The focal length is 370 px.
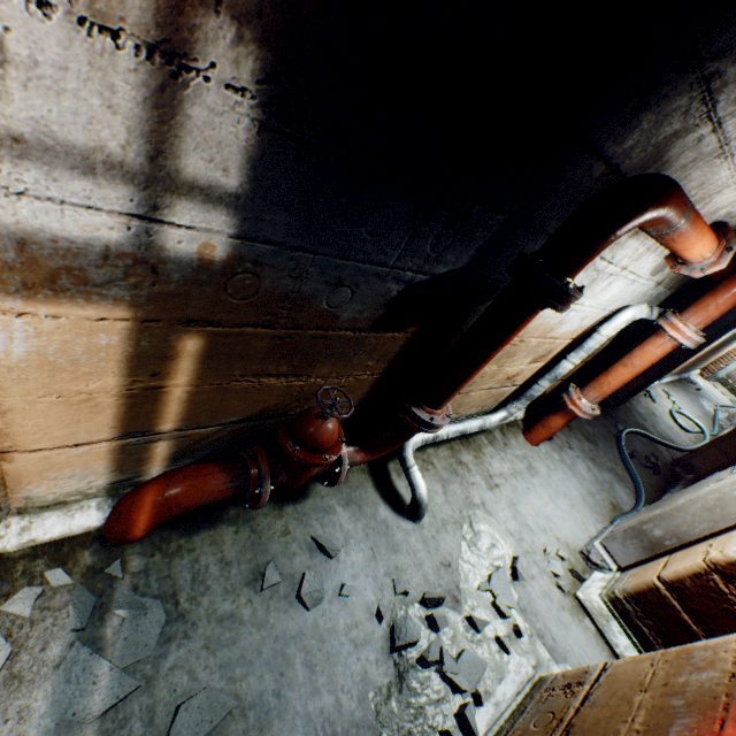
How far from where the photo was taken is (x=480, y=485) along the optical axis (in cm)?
327

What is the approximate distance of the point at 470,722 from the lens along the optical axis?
1808 mm

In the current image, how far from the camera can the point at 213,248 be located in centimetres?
102

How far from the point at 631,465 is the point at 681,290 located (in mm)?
2436

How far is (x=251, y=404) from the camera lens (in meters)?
1.70

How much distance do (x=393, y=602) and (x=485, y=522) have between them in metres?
1.08

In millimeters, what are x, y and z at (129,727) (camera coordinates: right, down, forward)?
(-902, 1358, 1391)

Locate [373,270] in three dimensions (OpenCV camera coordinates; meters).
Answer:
(0.02, -0.36, 1.38)

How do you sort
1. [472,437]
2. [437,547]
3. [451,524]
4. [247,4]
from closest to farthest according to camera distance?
[247,4] → [437,547] → [451,524] → [472,437]

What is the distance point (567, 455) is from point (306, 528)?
11.4ft

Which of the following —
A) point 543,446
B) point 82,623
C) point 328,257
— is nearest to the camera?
point 328,257

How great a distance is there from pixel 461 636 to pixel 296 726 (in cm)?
108

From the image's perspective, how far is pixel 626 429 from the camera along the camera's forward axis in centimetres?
559

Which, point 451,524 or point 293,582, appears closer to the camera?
point 293,582

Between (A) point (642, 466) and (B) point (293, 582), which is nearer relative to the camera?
(B) point (293, 582)

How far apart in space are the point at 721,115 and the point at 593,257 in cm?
65

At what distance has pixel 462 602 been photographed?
2.42 meters

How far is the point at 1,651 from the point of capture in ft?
4.34

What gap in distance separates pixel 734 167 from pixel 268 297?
2.39 meters

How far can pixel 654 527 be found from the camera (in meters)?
2.92

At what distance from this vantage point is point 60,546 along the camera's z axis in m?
1.64

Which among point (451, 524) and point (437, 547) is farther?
point (451, 524)

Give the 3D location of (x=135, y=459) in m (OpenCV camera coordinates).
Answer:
(-1.02, 0.40, 1.62)
